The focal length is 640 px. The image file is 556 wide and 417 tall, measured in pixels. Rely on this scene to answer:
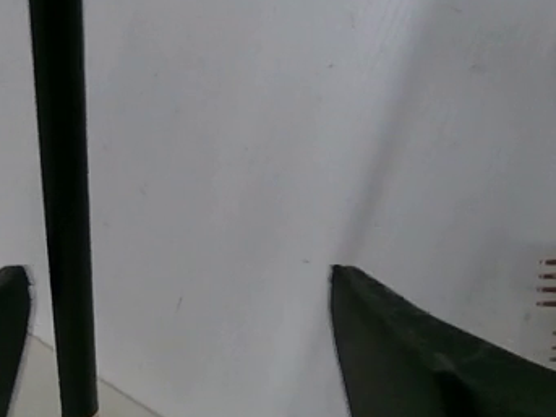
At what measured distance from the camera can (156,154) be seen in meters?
0.344

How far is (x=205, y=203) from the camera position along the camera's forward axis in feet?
1.110

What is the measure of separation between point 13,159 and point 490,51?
278mm

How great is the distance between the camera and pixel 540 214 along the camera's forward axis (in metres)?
0.281

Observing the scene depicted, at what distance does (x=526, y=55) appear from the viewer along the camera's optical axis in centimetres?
27.3

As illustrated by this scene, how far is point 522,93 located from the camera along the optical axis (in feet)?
0.905

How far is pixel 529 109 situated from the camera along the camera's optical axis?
27.6 centimetres

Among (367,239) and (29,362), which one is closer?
(367,239)

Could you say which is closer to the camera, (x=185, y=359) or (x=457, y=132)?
(x=457, y=132)

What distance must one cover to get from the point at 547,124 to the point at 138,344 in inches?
9.62

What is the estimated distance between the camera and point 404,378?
0.097 metres

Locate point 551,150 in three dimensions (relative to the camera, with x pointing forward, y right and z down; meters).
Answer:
(0.276, 0.112, -0.024)

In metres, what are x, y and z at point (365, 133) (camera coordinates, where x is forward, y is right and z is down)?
(0.302, 0.040, -0.035)

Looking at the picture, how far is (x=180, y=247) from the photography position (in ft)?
1.143

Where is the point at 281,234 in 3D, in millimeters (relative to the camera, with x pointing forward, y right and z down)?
(326, 1, 13)

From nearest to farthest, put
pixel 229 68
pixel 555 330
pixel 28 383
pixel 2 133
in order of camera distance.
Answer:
pixel 555 330 → pixel 229 68 → pixel 28 383 → pixel 2 133

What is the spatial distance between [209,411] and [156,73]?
19.1cm

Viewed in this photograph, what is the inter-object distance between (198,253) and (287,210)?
0.058 metres

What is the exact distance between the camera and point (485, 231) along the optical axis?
29.0 centimetres

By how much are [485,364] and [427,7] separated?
0.738 ft

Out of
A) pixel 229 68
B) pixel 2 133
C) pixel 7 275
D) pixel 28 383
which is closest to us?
pixel 7 275

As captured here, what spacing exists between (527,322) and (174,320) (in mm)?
181

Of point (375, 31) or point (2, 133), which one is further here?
point (2, 133)
